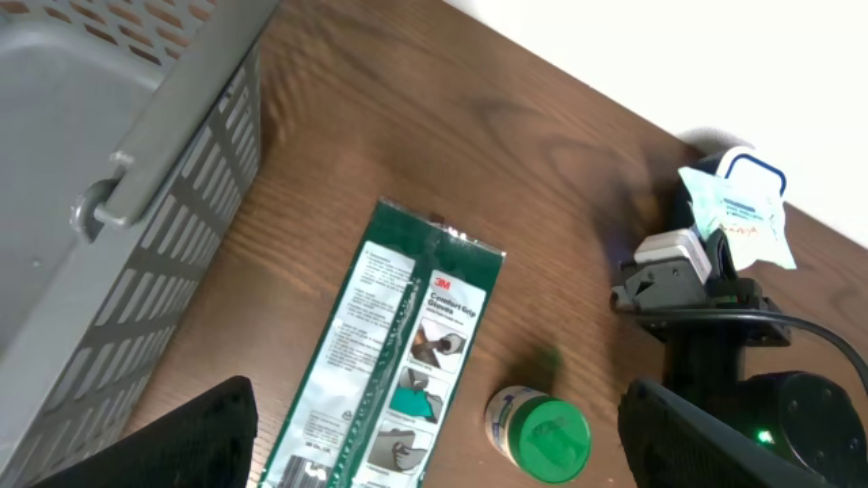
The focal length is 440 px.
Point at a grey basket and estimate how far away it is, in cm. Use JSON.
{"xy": [124, 204], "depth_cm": 13.4}
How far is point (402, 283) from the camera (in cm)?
42.0
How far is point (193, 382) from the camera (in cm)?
37.3
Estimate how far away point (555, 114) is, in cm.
50.7
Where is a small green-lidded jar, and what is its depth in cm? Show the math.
Location: (541, 434)
Edge pixels: (491, 400), (586, 463)
Span in the image = √((586 - 491)² + (463 - 400)²) = 114 px
True span ≈ 9.7 cm
Depth = focal length × true span / span in the image = 440 × 9.7 / 114 = 37.4 cm
